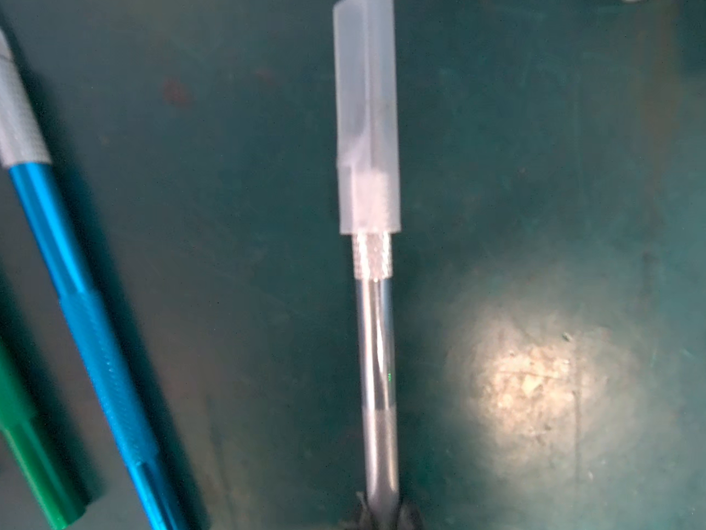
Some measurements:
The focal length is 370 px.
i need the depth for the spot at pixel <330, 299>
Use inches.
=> 3.4
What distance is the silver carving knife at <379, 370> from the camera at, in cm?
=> 8.3
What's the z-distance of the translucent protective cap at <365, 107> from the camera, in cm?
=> 7.6
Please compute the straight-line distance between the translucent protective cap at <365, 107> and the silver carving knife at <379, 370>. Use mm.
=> 53
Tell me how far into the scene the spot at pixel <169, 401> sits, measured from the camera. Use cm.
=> 9.5
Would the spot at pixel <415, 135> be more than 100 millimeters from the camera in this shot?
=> no
